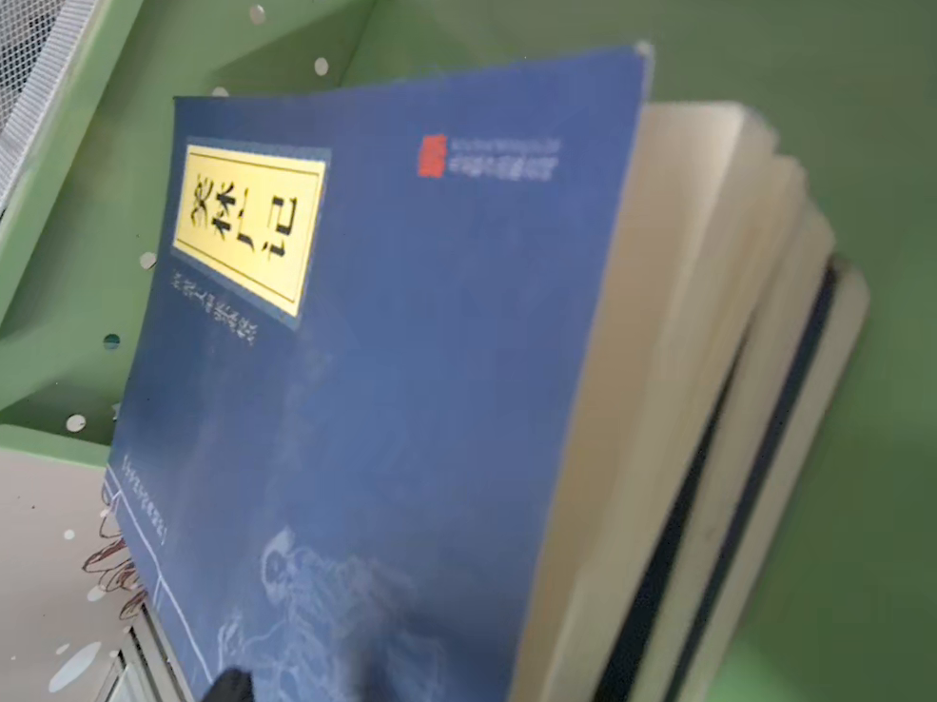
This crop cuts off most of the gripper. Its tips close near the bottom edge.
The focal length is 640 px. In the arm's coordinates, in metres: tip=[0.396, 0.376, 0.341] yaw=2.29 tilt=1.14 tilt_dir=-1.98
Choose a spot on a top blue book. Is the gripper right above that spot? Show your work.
Top blue book: pixel (383, 363)
Where the gripper would land: (396, 697)
Error right in the picture ≈ 0.008 m (measured parallel to the ground, though from here the point appears left of the landing spot)
Error up in the picture ≈ 0.044 m
Picture right, in the arm's axes = (cos(yaw), sin(yaw)) = (cos(2.29), sin(2.29)) = (-0.659, 0.752)
Picture up, in the arm's axes = (-sin(yaw), cos(yaw)) = (-0.752, -0.659)
Move = error right · picture right + error up · picture up = 0.008 · (-0.659, 0.752) + 0.044 · (-0.752, -0.659) = (-0.038, -0.023) m
New position = tip + move = (0.396, 0.376) + (-0.038, -0.023) = (0.358, 0.353) m
Distance to move = √((-0.038)² + (-0.023)²) = 0.044 m
Lined up (within 0.02 m)? 0.044 ≥ 0.02, so no
